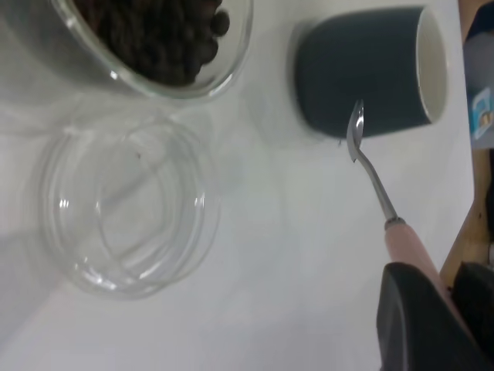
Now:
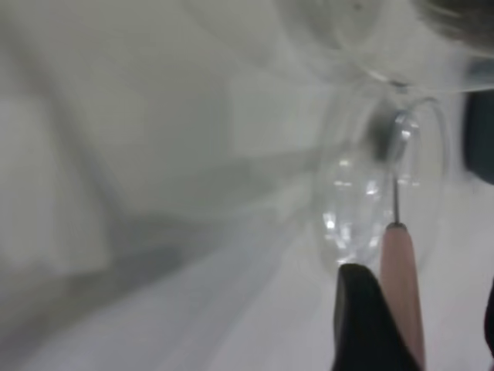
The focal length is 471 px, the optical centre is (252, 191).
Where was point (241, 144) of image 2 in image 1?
out of view
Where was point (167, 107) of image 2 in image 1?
out of view
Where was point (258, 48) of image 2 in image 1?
out of view
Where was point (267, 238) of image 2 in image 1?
[15, 285]
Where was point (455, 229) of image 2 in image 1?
[319, 186]
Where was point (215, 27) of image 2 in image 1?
out of view
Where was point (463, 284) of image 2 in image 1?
[353, 228]
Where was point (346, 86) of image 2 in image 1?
[84, 124]
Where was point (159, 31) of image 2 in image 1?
out of view
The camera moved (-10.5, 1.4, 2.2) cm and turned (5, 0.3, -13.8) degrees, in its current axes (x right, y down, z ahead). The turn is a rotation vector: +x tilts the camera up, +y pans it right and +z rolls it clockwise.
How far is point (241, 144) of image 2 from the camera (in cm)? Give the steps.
Match in image 1: out of view, so can't triangulate
Depth: about 14.1 cm
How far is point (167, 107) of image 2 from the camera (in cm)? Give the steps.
Match in image 1: out of view, so can't triangulate
Depth: about 11.6 cm
